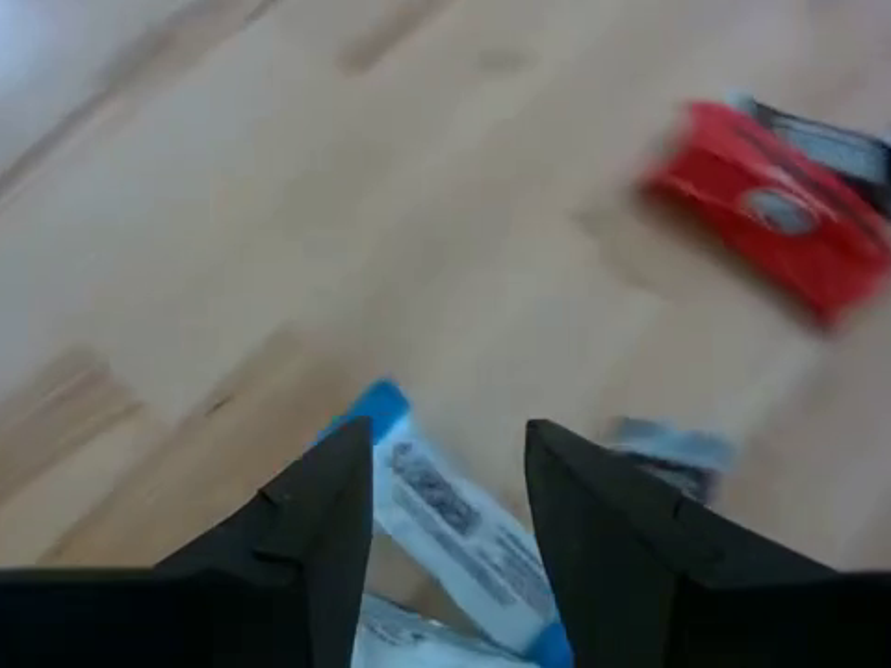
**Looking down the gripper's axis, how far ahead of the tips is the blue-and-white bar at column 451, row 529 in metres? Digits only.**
0.042

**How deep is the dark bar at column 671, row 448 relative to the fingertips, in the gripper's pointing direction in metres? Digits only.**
0.060

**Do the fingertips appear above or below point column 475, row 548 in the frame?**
above

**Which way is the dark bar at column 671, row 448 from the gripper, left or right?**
right

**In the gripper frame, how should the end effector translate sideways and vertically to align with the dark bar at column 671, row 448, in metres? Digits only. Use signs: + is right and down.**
0.071, 0.036

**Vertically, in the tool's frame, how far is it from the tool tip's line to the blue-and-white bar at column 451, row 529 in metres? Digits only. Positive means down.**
0.050

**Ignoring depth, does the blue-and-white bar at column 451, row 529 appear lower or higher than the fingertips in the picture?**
lower

